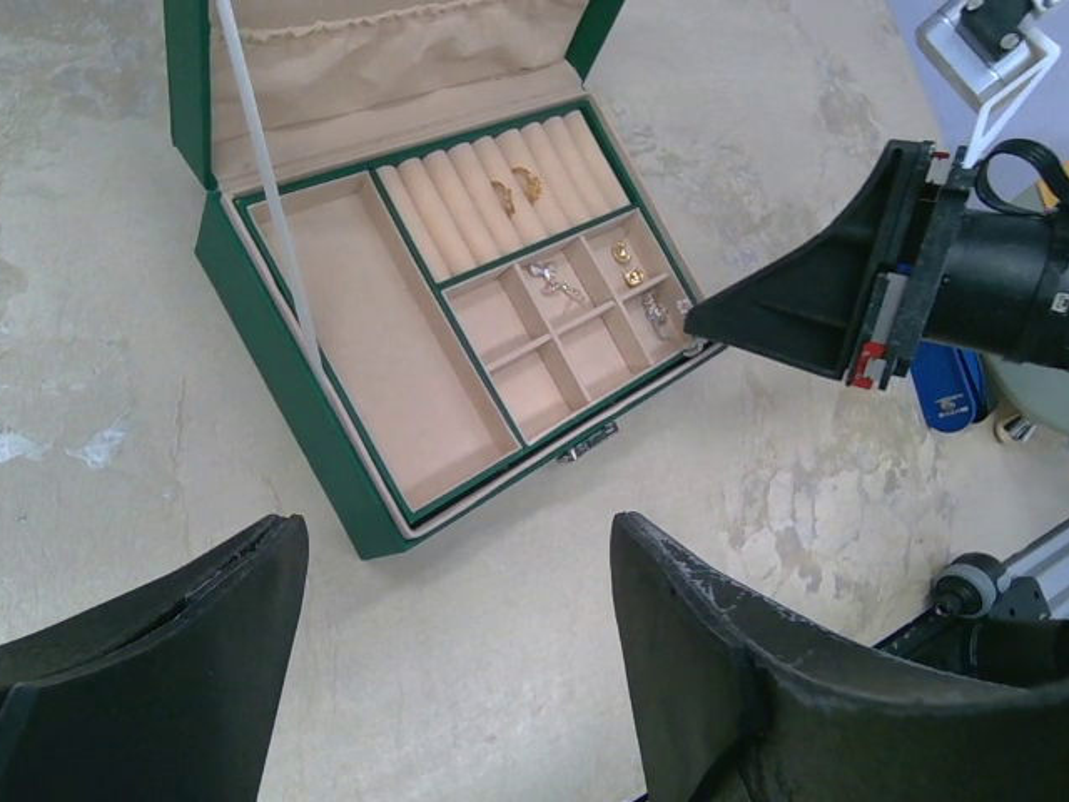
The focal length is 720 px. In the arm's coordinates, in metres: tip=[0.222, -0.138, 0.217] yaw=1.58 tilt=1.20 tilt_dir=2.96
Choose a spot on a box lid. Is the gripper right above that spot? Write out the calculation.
Box lid: at (338, 50)
Going straight down, the gripper lands at: (276, 593)
Offset right in the picture ≈ -0.015 m (as if seen from straight overhead; perspective puts the point's pixel right of the landing spot)
Offset up in the picture ≈ 0.208 m
Picture right, in the arm's axes = (cos(yaw), sin(yaw)) = (cos(1.58), sin(1.58)) = (-0.009, 1.000)
Picture up, in the arm's axes = (-sin(yaw), cos(yaw)) = (-1.000, -0.009)
Move = offset right · picture right + offset up · picture up = -0.015 · (-0.009, 1.000) + 0.208 · (-1.000, -0.009) = (-0.208, -0.017) m
New position = tip + move = (0.222, -0.138) + (-0.208, -0.017) = (0.014, -0.155) m
Distance to move = √((-0.208)² + (-0.017)²) = 0.209 m
Lined up (within 0.02 m)? 0.209 ≥ 0.02, so no
